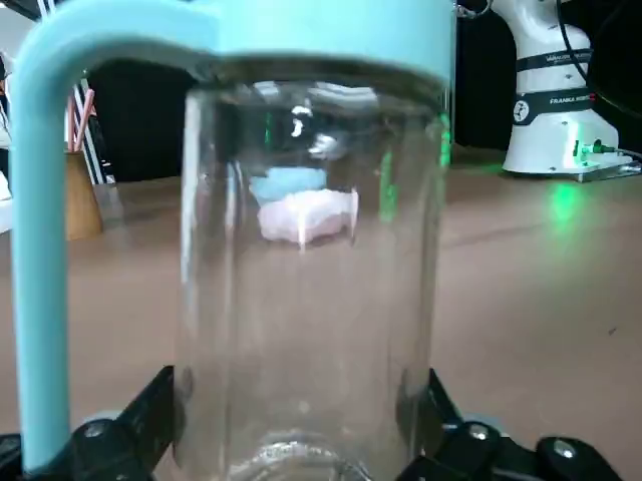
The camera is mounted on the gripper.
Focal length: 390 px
<question>distance from camera to the surface at (428, 179)? Tell me briefly.</question>
<answer>Approximately 110 mm.</answer>
<question>Which of the two, the surface at (431, 201) or the surface at (474, 466), is further from the camera? Answer in a sentence.</question>
<answer>The surface at (431, 201) is more distant.</answer>
<question>Is the gap between the camera and the surface at (222, 111) smaller than 200 mm? Reply YES or NO.</question>
<answer>YES</answer>
<question>At what distance from the camera does the surface at (65, 418) appear? Answer in a sentence.</question>
<answer>The depth is 89 mm.</answer>
<question>The surface at (110, 370) vs the surface at (430, 156): is the first one nearer the camera? Reply YES or NO.</question>
<answer>NO</answer>
